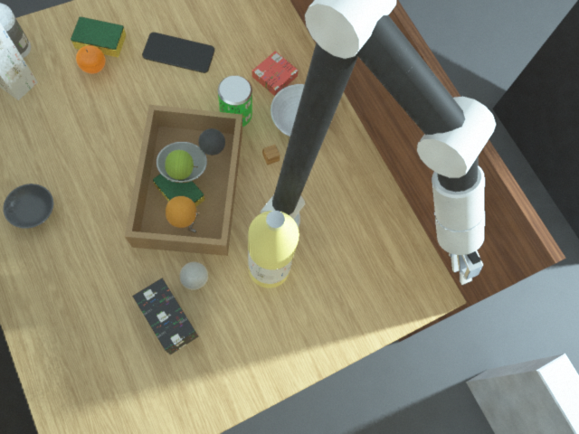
Prompt: camera to the bottle at (271, 248) distance pls
Response: 94 cm

Prompt: What's the distance to the sponge at (99, 35) from the camera position?
Response: 132 cm

Prompt: depth from camera for the ball at (194, 276)
Response: 112 cm

Prompt: The spot at pixel (118, 363) is how far from the camera?
Response: 111 cm

Prompt: So how far away from us is the spot at pixel (218, 224) in this picture?
Response: 122 cm

Prompt: Which one is more in the foreground, the spot at pixel (195, 198) or the spot at pixel (5, 419)?
Response: the spot at pixel (195, 198)

